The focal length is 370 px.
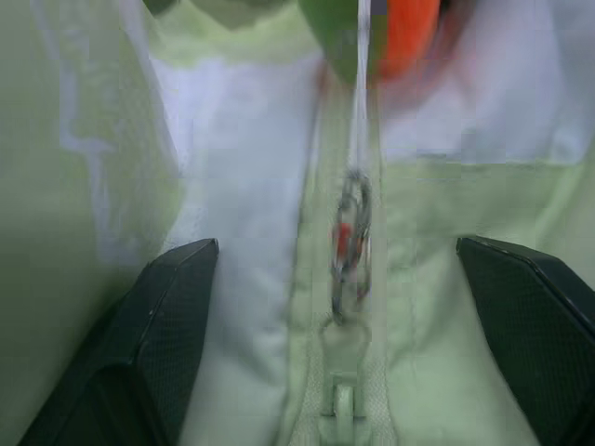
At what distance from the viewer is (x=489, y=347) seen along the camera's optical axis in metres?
0.085

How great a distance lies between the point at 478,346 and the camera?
0.089 metres

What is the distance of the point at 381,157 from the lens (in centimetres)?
10.4

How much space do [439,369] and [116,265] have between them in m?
0.081

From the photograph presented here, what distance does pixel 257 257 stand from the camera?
0.329ft

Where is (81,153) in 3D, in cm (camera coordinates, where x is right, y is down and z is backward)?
(-4.2, -1.4, -7.1)

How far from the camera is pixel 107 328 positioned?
65 millimetres

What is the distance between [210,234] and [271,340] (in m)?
0.036

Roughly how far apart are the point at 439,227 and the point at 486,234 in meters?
0.013

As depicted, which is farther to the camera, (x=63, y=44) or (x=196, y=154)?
(x=196, y=154)

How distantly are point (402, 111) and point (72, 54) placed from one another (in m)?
0.086

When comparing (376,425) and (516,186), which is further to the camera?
(516,186)

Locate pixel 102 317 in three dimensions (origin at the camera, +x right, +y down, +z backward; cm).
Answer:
(-3.8, 1.8, -7.2)

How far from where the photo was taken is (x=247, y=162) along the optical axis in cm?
11.8

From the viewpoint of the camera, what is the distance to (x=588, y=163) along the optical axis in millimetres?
99

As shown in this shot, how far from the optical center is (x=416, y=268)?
108mm

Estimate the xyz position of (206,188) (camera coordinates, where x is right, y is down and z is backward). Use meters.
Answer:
(-0.029, -0.012, -0.119)

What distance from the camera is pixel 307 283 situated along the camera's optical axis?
10.3 centimetres

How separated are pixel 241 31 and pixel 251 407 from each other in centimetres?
13.5

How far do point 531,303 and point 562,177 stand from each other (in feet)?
0.212

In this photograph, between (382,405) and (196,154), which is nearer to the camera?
(382,405)
